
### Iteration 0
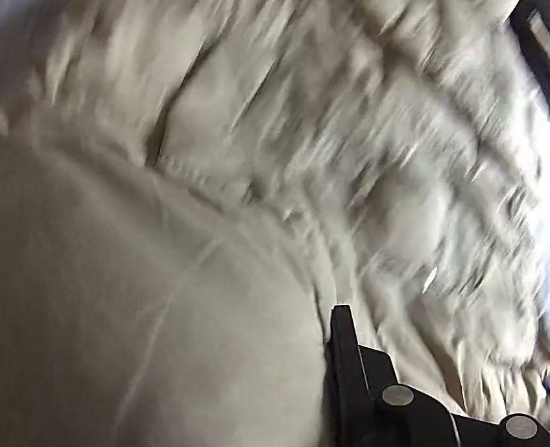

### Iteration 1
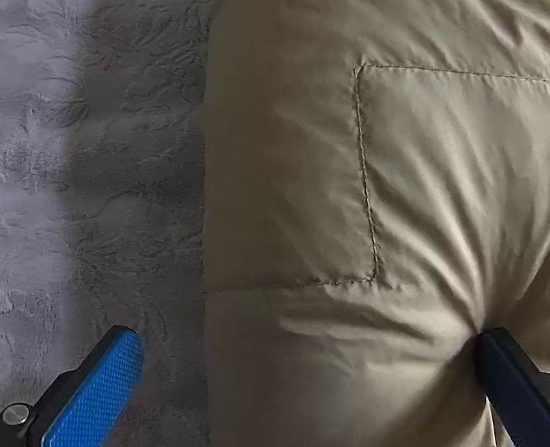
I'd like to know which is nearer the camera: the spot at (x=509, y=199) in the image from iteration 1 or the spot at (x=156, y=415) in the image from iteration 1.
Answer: The spot at (x=509, y=199) in the image from iteration 1.
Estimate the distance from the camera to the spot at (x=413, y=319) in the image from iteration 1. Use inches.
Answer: 3.5 inches.
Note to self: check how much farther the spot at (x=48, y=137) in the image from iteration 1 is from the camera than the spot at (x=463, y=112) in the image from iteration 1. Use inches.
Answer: 3.9 inches.
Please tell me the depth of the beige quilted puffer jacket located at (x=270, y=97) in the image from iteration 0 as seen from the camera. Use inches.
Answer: 8.5 inches.
